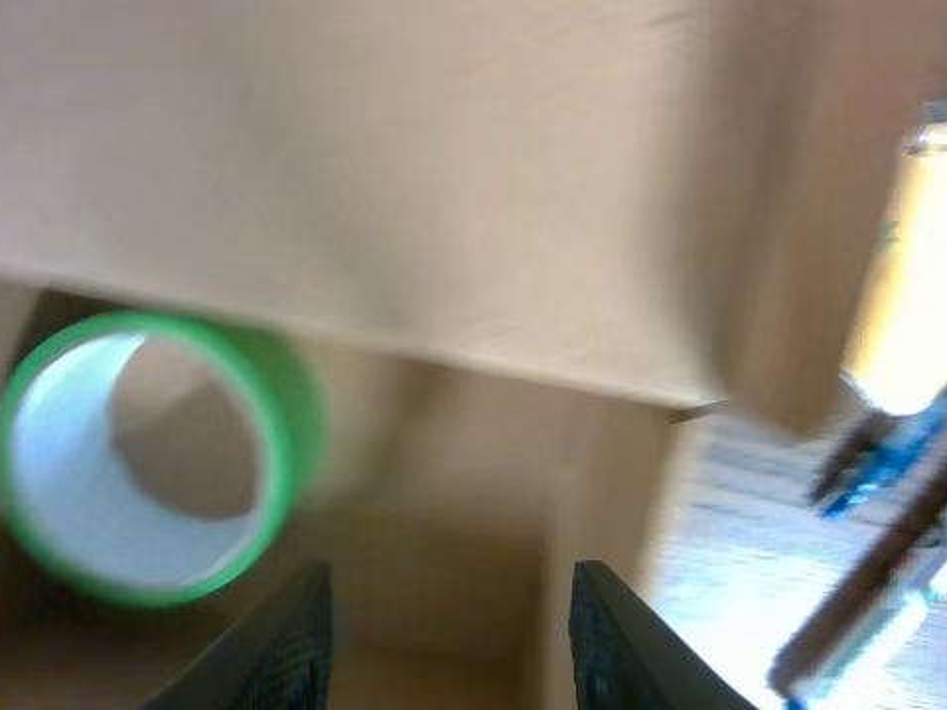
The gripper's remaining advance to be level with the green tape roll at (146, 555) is 9.8 centimetres.
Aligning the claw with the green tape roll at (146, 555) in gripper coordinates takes 10.6 centimetres left and 8.4 centimetres down.
